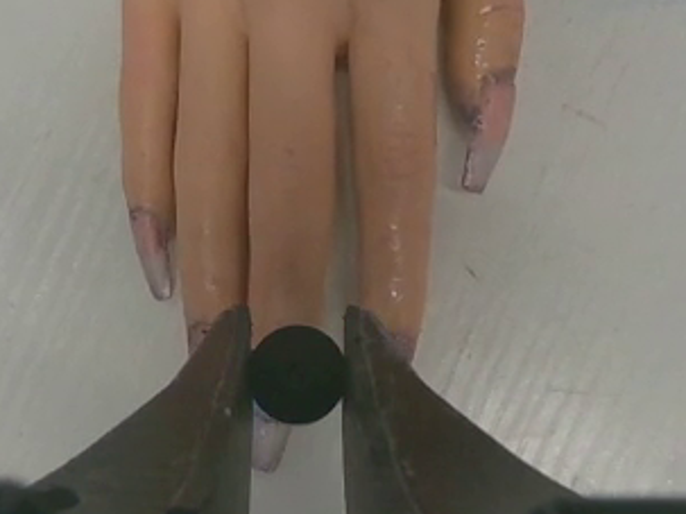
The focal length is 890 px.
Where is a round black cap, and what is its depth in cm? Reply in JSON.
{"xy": [297, 365], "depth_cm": 12.9}
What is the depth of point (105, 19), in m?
0.20
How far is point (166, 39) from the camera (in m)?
0.18
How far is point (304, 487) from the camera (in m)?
0.19
